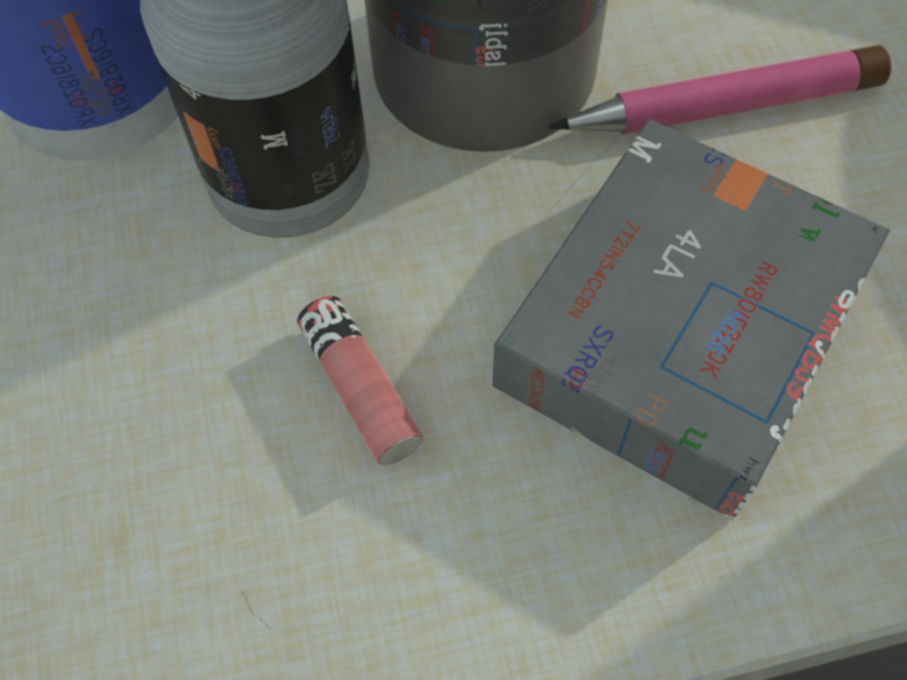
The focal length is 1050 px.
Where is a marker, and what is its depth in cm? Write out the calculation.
Location: (736, 91)
Edge pixels: (549, 127), (890, 62)
Apparent size = sqrt((890 - 549)^2 + (127 - 62)^2) = 347 px
Real size ≈ 11.2 cm
Depth = focal length * real size / apparent size = 1050 * 11.2 / 347 = 33.9 cm
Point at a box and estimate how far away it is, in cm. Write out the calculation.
Location: (687, 314)
Edge pixels: (607, 450), (756, 168)
Apparent size = sqrt((756 - 607)^2 + (450 - 168)^2) = 319 px
Real size ≈ 9.2 cm
Depth = focal length * real size / apparent size = 1050 * 9.2 / 319 = 30.3 cm
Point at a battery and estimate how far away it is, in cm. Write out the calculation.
Location: (360, 381)
Edge pixels: (314, 300), (404, 457)
Apparent size = sqrt((404 - 314)^2 + (457 - 300)^2) = 181 px
Real size ≈ 5.2 cm
Depth = focal length * real size / apparent size = 1050 * 5.2 / 181 = 30.2 cm
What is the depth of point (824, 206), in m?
0.294
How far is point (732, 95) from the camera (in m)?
0.333
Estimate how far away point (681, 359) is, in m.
0.272
